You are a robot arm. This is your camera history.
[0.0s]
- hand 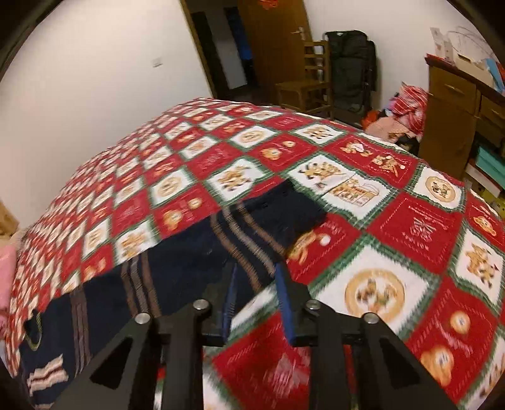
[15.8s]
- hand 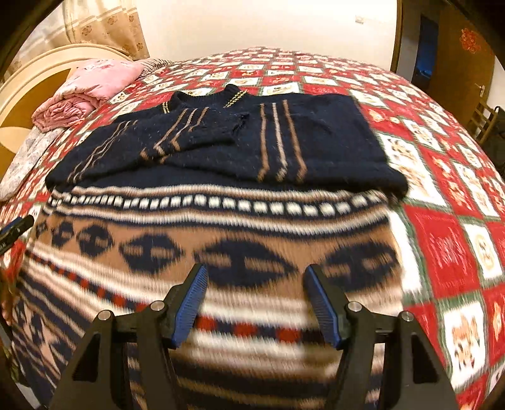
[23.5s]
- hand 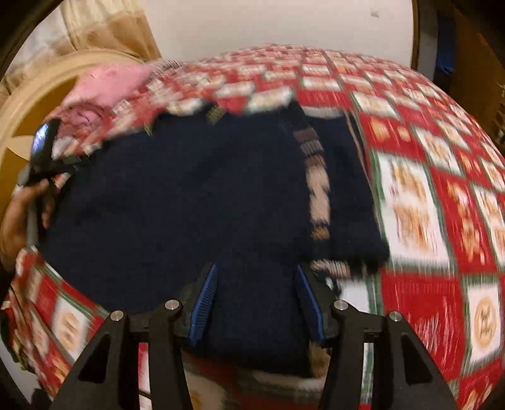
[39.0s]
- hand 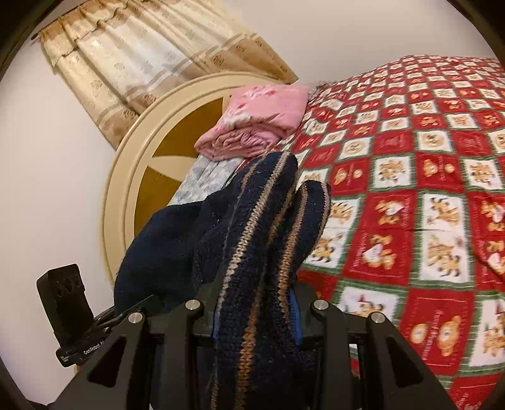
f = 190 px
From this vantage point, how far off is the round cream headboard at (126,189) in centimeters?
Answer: About 75.2 centimetres.
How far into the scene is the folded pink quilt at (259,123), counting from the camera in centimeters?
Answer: About 68.6 centimetres.
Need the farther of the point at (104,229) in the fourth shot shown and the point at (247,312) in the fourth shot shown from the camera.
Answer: The point at (104,229) in the fourth shot shown.
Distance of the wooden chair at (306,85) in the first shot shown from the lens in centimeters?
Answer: About 138.7 centimetres.
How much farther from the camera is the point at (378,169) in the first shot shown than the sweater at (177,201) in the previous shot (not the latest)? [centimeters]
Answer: 7.2 centimetres.
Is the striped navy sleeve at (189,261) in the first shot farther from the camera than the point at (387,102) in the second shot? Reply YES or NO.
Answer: NO.
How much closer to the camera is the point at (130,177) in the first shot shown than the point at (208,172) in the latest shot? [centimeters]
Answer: 43.4 centimetres.
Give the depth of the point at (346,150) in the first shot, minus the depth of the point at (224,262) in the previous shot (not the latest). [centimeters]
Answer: 16.3 centimetres.
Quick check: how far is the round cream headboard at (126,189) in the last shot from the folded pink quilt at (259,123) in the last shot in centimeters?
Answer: About 65.7 centimetres.
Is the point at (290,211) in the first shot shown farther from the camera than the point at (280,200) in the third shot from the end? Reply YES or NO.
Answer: YES.
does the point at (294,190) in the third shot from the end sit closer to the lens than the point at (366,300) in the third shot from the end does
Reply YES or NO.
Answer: NO.
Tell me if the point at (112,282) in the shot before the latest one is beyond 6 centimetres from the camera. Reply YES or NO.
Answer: YES.
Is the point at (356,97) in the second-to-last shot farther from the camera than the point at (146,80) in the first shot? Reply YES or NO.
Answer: NO.
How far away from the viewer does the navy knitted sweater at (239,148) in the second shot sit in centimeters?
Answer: About 19.7 centimetres.
